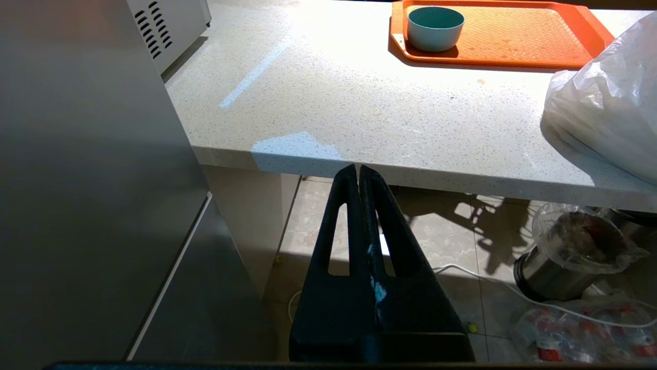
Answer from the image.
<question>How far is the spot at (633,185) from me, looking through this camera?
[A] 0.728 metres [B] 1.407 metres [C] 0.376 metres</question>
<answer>C</answer>
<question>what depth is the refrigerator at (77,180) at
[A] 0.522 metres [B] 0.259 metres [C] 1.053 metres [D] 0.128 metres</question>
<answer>B</answer>
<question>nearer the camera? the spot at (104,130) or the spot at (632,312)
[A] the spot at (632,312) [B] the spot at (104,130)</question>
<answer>B</answer>
